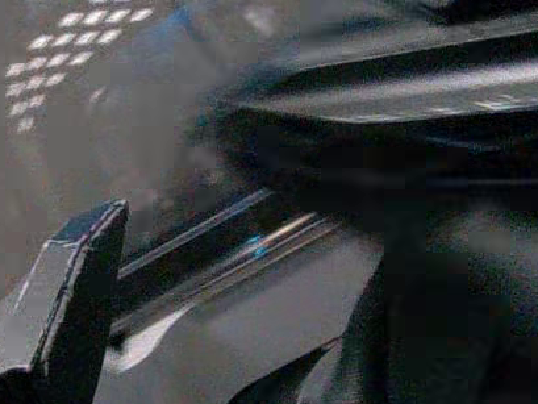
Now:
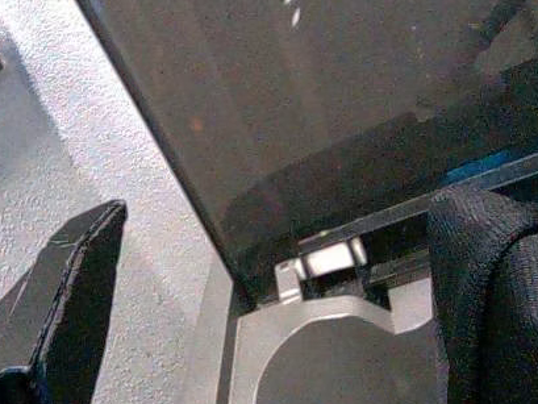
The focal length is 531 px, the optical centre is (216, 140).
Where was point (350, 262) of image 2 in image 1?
hidden
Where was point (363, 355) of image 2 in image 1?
[99, 395]
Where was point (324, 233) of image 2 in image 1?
hidden
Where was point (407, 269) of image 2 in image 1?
[136, 318]
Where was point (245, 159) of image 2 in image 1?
out of view
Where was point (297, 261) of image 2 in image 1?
hidden
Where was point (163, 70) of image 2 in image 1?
out of view
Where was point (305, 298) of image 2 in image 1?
hidden
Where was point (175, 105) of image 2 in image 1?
out of view
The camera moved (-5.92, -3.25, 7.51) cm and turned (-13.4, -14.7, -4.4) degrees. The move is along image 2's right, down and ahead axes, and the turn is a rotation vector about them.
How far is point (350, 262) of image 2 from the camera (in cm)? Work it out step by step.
Same point in image 1: hidden, so can't triangulate
Depth by eye ≈ 24.6 cm
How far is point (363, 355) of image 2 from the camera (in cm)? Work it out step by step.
Same point in image 1: (99, 395)
Lens distortion: small
Without the rotation = (99, 395) rotated by (13.4, 14.7, 4.4) degrees = (228, 247)
Parallax in x = 228 - 363 = -135 px
Pixels from centre = 228 - 216 = 12 px
Depth = (focal length * move right - pixels from centre * move ahead) / parallax = (531 * (-5.92) - 12 * 7.51) / (-135) = (-3143.52 - 90.12) / (-135) = -3233.64 / (-135) = 24.0 cm
